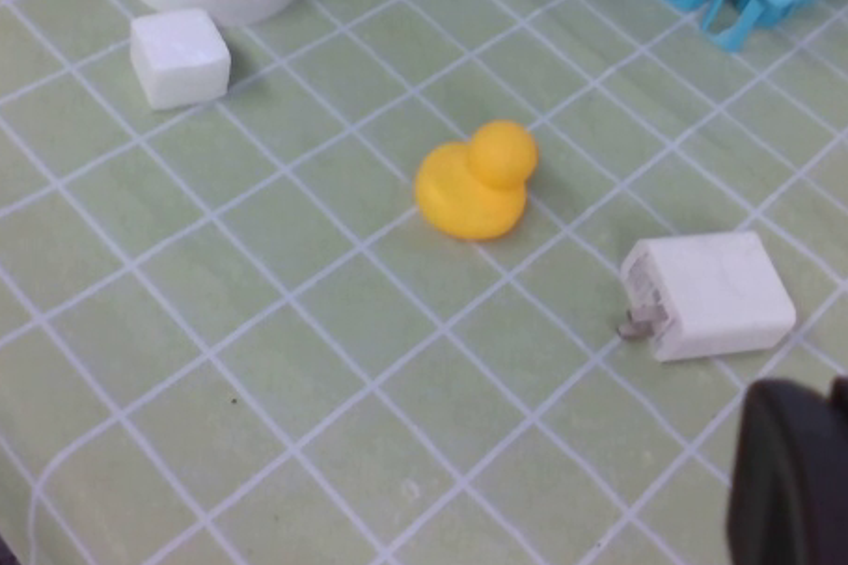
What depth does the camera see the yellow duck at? 46 cm
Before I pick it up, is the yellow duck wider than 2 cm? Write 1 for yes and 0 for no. 1
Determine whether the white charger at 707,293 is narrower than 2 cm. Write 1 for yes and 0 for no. 0
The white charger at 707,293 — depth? 45 cm
